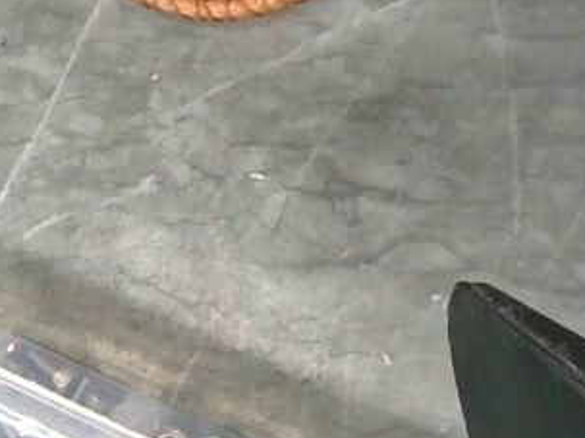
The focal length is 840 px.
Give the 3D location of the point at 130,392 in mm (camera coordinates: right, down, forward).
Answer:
(-47, 50, 239)

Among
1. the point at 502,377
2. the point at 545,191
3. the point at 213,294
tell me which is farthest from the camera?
the point at 213,294

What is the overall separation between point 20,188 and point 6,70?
35mm

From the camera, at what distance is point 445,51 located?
0.690ft

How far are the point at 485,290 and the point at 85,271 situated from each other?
0.140 metres

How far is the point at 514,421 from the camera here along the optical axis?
117mm

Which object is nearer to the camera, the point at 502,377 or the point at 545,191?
the point at 502,377

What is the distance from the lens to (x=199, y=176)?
231mm

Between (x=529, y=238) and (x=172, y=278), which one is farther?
(x=172, y=278)

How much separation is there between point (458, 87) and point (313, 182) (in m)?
0.044

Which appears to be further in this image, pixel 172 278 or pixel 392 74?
pixel 172 278

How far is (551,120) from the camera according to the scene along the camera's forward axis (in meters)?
0.206

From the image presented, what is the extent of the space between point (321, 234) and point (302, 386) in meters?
0.042

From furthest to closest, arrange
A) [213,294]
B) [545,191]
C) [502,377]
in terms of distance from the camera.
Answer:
1. [213,294]
2. [545,191]
3. [502,377]

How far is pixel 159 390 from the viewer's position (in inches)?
9.47

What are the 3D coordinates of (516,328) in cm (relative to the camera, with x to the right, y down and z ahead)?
(3.0, 1.5, 11.6)

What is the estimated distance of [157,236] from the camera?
23.6 centimetres

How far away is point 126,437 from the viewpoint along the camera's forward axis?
0.673 feet

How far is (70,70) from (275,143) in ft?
0.214

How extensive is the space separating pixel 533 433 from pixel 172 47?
0.155m

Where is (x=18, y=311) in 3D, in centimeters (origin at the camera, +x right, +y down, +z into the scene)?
(-8.3, 2.8, 25.0)

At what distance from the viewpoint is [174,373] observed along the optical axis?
239 millimetres

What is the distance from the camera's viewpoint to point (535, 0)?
0.204 m
